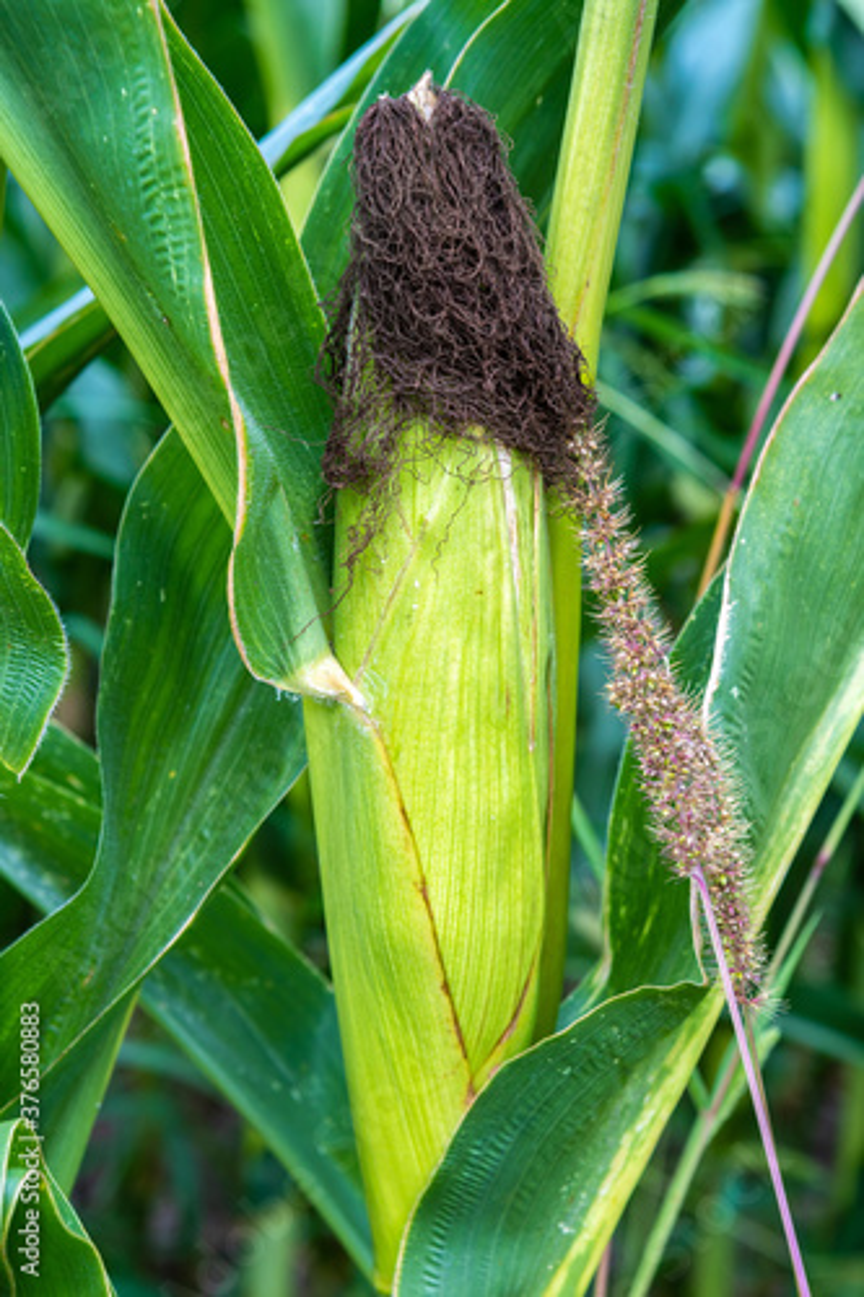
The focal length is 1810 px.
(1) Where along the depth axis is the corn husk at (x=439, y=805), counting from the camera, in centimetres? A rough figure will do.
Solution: 44 cm
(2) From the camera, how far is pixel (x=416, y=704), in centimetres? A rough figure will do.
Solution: 44 cm
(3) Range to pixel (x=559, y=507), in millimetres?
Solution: 462 mm
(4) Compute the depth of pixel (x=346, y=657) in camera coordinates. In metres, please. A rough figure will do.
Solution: 0.45 m
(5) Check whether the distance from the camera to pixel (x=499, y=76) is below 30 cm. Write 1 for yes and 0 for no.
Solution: 0
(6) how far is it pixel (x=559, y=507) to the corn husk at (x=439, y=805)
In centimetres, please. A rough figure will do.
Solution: 8 cm
